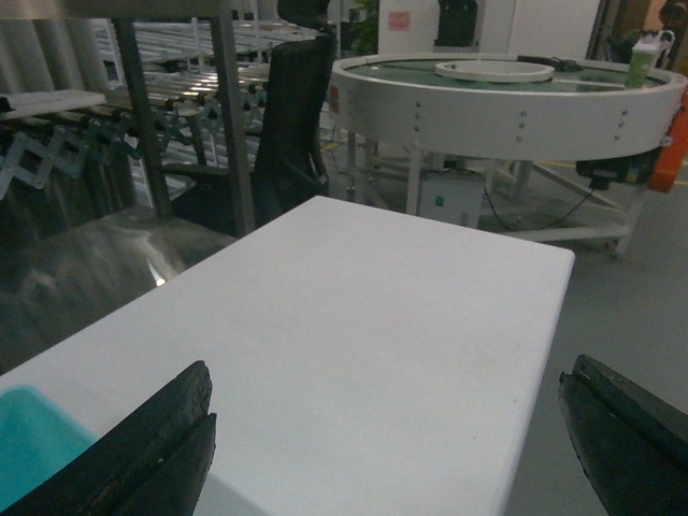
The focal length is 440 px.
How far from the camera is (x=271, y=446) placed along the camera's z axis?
0.381m

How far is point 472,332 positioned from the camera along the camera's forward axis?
0.520 m

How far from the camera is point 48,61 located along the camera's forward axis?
72.23 inches

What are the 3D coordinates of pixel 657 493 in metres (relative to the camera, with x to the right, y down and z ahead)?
(0.053, 0.039, 0.075)

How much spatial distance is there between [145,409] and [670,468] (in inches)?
3.73

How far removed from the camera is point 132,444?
0.240 ft

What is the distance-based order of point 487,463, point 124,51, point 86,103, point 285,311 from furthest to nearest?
point 86,103, point 124,51, point 285,311, point 487,463

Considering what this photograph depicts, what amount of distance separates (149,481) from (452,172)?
6.295 feet

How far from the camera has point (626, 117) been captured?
5.259 ft

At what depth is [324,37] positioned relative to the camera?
1302 millimetres

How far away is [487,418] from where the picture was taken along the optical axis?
1.335 feet

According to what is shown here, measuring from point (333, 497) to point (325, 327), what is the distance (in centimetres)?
21.8

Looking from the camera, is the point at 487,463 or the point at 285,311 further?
the point at 285,311

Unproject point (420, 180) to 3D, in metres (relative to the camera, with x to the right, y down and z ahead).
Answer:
(0.278, -0.375, 1.824)

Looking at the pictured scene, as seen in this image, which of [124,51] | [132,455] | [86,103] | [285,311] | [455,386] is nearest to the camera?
[132,455]

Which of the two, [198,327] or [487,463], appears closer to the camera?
[487,463]

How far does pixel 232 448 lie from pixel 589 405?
0.350 metres

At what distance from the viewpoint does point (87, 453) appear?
7.5cm

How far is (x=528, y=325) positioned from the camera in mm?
531

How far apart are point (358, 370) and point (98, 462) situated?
15.95 inches

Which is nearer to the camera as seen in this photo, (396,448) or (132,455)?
(132,455)

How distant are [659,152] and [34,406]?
226.3 centimetres

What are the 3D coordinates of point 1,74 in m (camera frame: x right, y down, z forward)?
(-1.392, -0.770, 1.708)
